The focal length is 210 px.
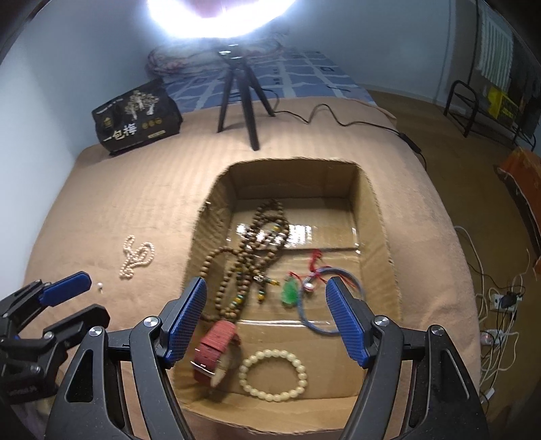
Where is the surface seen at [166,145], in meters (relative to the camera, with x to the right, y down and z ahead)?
(-0.232, -0.186, 0.419)

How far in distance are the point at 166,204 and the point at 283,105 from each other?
0.364 metres

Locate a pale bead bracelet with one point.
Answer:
[272, 375]

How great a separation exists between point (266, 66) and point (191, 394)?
1105 millimetres

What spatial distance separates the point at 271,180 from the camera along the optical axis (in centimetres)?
25.7

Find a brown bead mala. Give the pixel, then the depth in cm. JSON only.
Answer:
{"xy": [250, 250], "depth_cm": 22.3}

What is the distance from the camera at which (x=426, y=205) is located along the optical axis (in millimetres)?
252

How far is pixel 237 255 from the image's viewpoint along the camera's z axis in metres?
0.224

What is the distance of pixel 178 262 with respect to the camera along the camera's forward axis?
0.247 m

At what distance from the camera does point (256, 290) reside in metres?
0.214

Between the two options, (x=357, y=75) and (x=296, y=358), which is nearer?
(x=296, y=358)

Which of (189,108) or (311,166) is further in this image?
(189,108)

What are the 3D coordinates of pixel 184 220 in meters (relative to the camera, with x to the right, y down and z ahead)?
(-0.118, -0.007, 0.283)

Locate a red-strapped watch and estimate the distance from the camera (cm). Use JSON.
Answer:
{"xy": [212, 352], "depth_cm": 13.0}

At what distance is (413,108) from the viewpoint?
1.089 metres

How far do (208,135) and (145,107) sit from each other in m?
0.187

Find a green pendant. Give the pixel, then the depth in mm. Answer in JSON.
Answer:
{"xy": [290, 293], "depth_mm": 204}

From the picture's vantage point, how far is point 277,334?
184 mm

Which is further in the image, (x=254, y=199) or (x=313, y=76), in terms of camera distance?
(x=313, y=76)

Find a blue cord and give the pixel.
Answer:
[314, 318]

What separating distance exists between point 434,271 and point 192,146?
474 mm

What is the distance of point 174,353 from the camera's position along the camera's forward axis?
65 mm
